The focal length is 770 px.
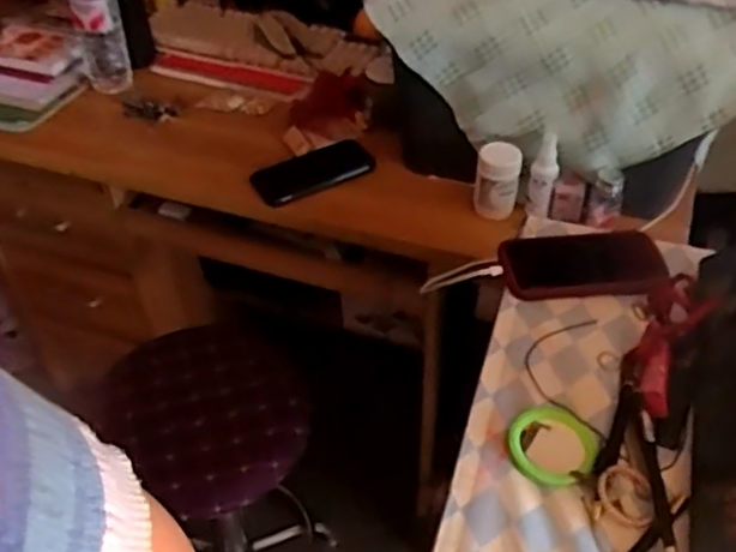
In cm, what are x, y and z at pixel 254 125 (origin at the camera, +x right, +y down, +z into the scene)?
(-18.0, -24.0, 123.2)

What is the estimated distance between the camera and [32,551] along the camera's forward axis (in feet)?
0.86

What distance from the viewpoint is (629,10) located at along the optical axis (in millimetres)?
883

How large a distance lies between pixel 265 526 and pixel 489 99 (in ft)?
2.91

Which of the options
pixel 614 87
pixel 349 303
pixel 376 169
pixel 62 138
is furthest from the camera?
pixel 349 303

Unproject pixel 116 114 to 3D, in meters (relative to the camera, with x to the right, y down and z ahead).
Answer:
(-0.415, -0.267, 1.280)

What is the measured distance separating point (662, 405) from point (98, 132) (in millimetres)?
965

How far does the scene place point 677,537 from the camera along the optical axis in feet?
1.81

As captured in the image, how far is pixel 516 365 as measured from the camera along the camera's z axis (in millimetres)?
678

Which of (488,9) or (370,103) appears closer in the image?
(488,9)

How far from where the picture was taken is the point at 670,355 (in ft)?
2.23

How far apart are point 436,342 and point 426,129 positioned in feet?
1.07

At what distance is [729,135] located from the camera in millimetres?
1450

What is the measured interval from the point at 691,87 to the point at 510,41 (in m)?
0.21

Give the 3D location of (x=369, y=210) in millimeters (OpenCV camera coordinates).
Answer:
(2, -88, 1048)

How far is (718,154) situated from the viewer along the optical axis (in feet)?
4.84

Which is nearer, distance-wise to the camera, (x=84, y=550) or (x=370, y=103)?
(x=84, y=550)

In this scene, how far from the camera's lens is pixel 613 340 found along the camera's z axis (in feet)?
2.30

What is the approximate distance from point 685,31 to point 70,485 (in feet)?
2.65

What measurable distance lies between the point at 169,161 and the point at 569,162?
0.59 m

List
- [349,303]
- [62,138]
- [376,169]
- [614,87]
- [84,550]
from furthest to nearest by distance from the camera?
[349,303]
[62,138]
[376,169]
[614,87]
[84,550]

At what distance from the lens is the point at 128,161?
3.891 ft

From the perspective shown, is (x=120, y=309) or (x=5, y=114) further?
(x=120, y=309)
